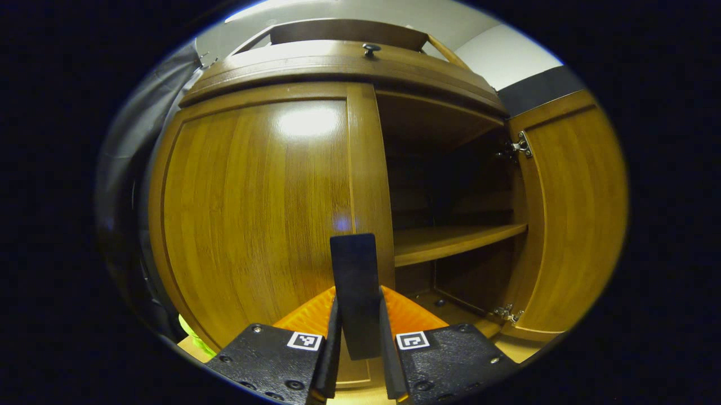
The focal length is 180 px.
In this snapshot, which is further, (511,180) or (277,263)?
(511,180)

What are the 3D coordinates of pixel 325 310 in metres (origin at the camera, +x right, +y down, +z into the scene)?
(-0.021, 0.075, 0.095)

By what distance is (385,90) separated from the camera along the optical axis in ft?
0.567

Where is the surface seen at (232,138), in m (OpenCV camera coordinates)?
(-0.120, -0.073, 0.128)

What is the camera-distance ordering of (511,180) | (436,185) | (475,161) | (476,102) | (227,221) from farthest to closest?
1. (436,185)
2. (475,161)
3. (511,180)
4. (476,102)
5. (227,221)

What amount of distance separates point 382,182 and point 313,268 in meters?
0.101

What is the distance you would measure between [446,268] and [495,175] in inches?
13.25

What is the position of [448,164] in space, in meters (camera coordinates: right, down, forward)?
(0.231, -0.123, 0.416)

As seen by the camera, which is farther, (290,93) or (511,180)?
(511,180)

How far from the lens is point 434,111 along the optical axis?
21.2cm

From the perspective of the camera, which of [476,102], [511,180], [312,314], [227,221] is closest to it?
[312,314]

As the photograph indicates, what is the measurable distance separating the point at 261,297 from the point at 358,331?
0.091 m

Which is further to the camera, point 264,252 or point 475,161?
point 475,161

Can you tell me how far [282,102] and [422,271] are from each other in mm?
593

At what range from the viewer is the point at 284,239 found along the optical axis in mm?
136

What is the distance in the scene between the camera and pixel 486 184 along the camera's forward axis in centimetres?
29.7

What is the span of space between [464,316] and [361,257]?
444 mm

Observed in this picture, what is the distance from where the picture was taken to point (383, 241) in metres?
0.146

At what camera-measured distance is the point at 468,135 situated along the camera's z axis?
11.27 inches

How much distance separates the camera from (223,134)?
12.5 centimetres

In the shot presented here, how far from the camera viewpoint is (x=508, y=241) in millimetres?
244

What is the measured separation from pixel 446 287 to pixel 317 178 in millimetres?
532

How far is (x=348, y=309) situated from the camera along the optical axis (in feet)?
0.339
